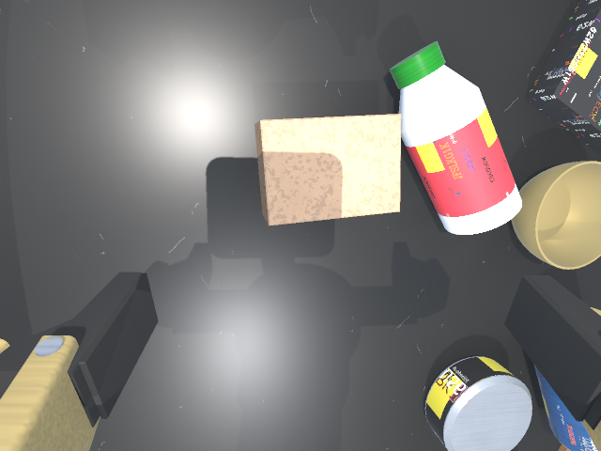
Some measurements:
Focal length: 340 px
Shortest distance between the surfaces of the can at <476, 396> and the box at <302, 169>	0.164 metres
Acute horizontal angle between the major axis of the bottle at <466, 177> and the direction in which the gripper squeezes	58 deg
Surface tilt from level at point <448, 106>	32 deg
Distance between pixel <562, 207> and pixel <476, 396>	0.172 metres
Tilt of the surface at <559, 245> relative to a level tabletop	62 deg
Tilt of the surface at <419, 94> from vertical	35 deg
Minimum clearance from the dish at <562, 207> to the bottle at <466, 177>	0.020 metres
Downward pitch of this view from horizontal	72 deg
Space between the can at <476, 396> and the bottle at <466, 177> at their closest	0.129 metres
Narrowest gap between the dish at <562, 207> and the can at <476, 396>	0.096 metres
